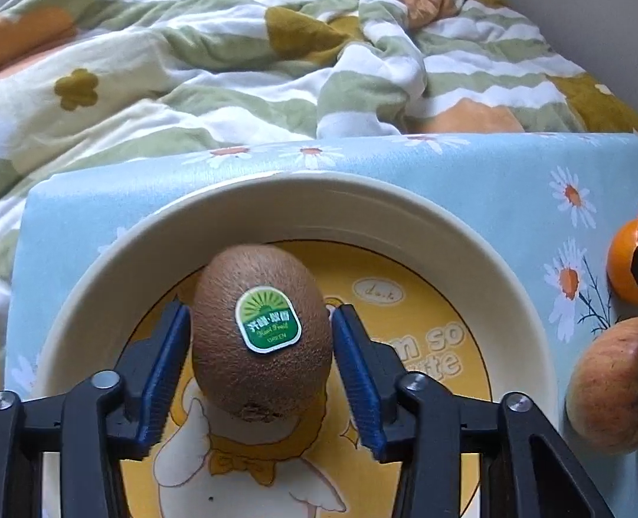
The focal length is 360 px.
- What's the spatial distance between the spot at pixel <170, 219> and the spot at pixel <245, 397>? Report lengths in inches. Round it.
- It's about 3 inches.
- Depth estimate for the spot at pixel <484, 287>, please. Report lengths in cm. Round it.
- The depth is 15 centimetres.
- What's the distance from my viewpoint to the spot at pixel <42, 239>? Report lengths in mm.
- The camera is 145 millimetres from the spot at pixel <42, 239>.
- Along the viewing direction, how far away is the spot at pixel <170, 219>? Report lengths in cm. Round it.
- 13 centimetres.
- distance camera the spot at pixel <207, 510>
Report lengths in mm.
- 110 millimetres from the camera.
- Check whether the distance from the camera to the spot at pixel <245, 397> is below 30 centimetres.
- Yes
